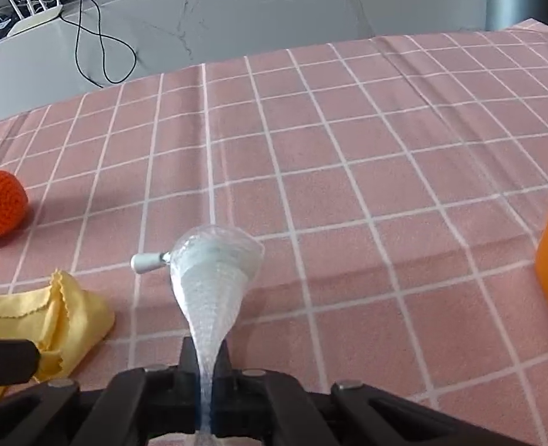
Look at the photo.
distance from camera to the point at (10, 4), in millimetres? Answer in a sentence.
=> From the viewpoint of this photo, the point at (10, 4) is 1269 mm away.
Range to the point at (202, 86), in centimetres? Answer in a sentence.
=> From the viewpoint of this photo, the point at (202, 86) is 34.0 cm away.
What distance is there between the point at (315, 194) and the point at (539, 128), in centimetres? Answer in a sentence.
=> The direct distance between the point at (315, 194) and the point at (539, 128) works out to 16.5 cm.
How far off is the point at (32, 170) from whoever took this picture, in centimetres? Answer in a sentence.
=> The point at (32, 170) is at a depth of 29.4 cm.
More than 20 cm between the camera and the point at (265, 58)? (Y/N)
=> Y
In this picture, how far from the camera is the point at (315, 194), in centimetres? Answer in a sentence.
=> The point at (315, 194) appears at a camera distance of 23.0 cm.
